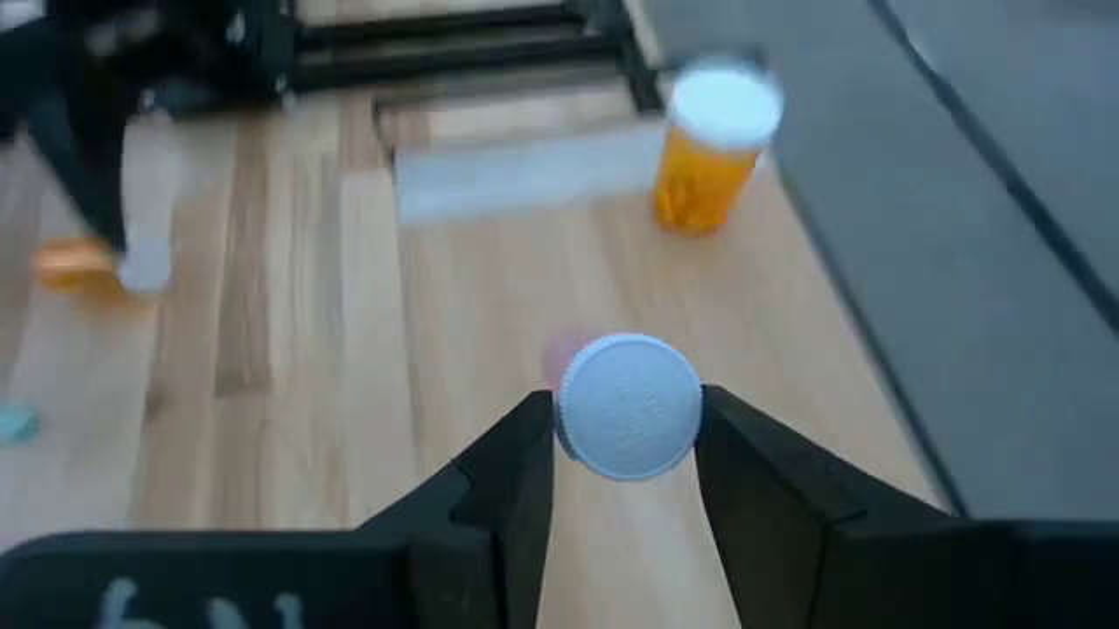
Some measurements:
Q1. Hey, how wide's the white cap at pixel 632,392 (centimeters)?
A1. The white cap at pixel 632,392: about 2.4 cm.

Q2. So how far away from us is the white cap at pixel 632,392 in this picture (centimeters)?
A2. 9.6 cm or so.

